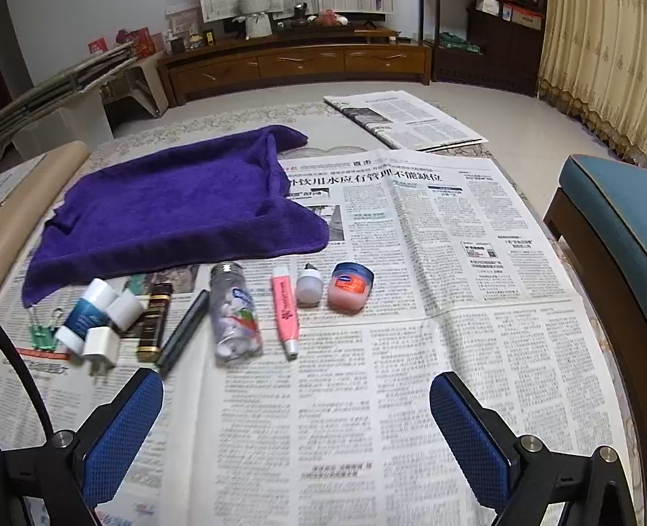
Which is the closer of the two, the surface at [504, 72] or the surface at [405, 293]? surface at [405, 293]
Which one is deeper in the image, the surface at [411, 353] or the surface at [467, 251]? surface at [467, 251]
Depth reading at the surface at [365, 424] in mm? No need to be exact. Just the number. 205
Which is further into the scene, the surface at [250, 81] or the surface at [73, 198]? surface at [250, 81]
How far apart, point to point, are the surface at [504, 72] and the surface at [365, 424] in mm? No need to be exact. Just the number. 2745
